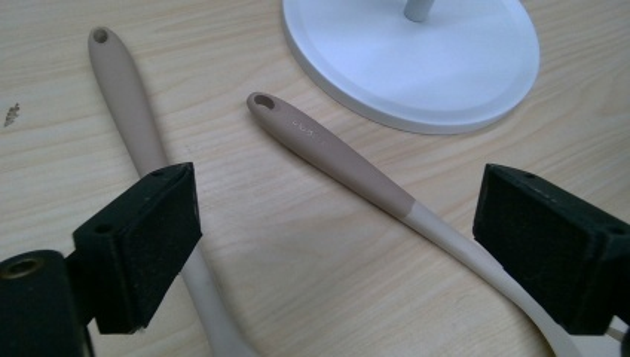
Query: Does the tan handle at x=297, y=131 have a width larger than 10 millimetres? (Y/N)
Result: Y
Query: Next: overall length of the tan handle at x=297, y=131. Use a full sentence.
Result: Measured end to end, the tan handle at x=297, y=131 is approximately 117 millimetres.
